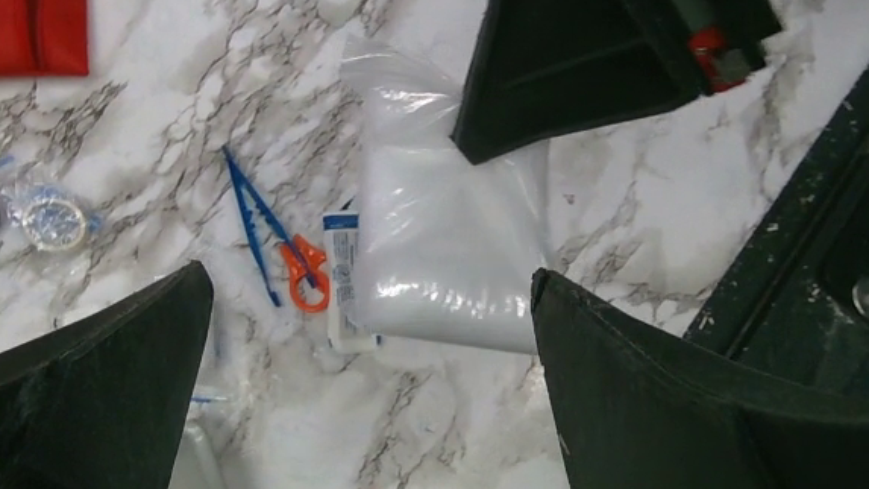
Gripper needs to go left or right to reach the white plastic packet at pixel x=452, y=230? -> right
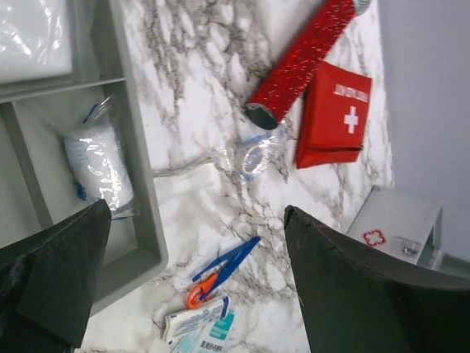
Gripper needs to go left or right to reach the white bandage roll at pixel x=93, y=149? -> left
